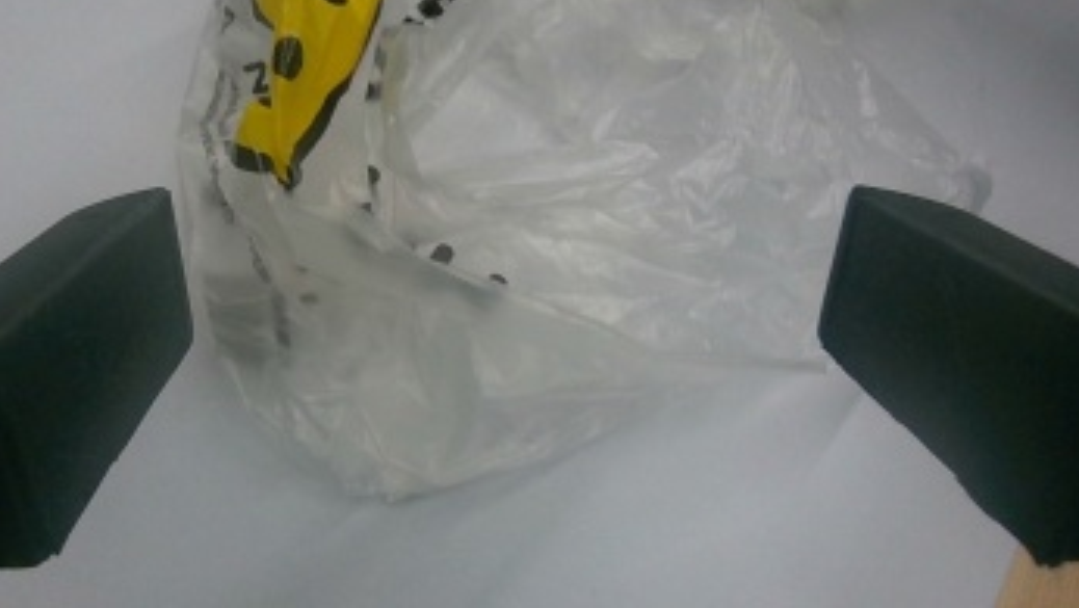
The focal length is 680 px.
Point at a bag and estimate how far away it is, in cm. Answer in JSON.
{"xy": [531, 219], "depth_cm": 20.7}
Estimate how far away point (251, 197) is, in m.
0.186
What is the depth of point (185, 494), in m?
0.195
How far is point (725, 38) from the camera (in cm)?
27.2
